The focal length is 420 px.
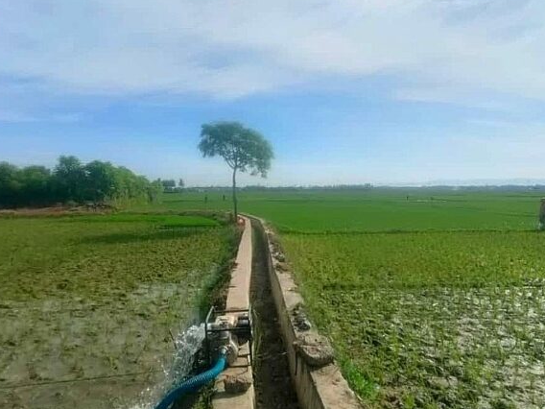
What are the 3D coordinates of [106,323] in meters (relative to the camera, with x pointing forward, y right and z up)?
(5.68, -2.34, -1.66)

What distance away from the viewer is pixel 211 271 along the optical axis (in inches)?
366

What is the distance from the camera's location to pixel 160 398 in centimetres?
366

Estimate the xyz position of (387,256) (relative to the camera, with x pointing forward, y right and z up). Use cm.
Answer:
(1041, 278, -130)

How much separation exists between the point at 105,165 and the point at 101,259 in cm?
2811

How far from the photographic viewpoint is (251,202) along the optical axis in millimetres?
48587

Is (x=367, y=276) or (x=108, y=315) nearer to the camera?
(x=108, y=315)

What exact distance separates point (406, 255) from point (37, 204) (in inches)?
1363

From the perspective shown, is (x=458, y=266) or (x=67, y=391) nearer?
(x=67, y=391)

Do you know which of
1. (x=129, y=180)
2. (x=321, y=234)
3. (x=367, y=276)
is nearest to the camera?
(x=367, y=276)

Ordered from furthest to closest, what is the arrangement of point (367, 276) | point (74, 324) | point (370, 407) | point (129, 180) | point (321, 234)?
point (129, 180)
point (321, 234)
point (367, 276)
point (74, 324)
point (370, 407)

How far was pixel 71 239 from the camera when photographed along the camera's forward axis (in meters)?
15.3

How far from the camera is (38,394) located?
3685 millimetres

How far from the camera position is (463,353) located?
174 inches

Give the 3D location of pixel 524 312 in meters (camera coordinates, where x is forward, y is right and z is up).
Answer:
(5.93, 3.45, -1.50)

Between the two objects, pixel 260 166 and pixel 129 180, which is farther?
pixel 129 180

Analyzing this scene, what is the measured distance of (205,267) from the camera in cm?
979

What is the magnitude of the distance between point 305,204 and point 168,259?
32375mm

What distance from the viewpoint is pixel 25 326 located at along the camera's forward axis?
5.50m

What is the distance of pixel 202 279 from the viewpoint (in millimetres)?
8442

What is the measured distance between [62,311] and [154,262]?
13.5ft

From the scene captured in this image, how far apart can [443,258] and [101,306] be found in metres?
7.66

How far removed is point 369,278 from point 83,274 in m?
6.01
